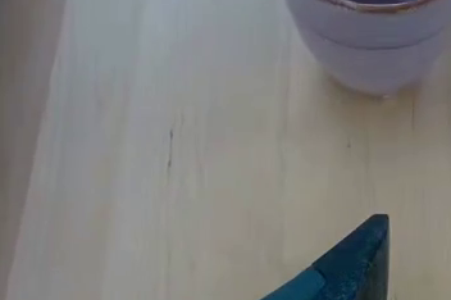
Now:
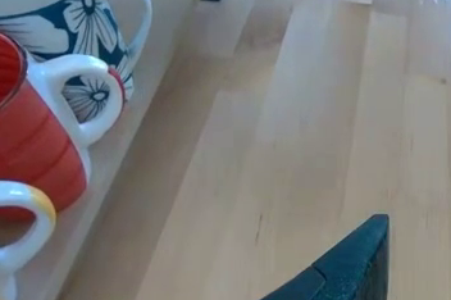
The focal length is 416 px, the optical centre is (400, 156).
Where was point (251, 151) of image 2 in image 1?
[144, 36]
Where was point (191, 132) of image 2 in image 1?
[49, 16]
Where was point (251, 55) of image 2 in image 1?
out of view
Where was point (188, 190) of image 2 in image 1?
[60, 106]
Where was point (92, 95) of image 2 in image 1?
out of view
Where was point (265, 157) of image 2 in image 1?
[166, 41]
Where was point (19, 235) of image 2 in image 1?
out of view
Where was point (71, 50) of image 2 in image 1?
out of view
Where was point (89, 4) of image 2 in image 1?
out of view
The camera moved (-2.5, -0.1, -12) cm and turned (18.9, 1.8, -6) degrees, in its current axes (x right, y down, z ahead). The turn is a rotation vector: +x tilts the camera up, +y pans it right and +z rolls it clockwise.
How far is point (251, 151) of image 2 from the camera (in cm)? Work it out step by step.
In image 1: (144, 36)
Lens distortion: small
With the camera's turn undone = (144, 36) rotated by (-18.9, -1.8, 6) degrees = (145, 150)
Parallax in x = 145 - 251 = -106 px
Pixels from centre = 145 - 400 = -255 px
Depth = (focal length * move right - pixels from centre * move ahead) / parallax = (416 * (-2.5) - (-255) * (-12)) / (-106) = (-1040 - 3060) / (-106) = -4100 / (-106) = 38.7 cm
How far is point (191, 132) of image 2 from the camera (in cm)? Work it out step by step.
In image 1: (49, 16)
Lens distortion: too large to triangulate
Depth ~ 38.7 cm
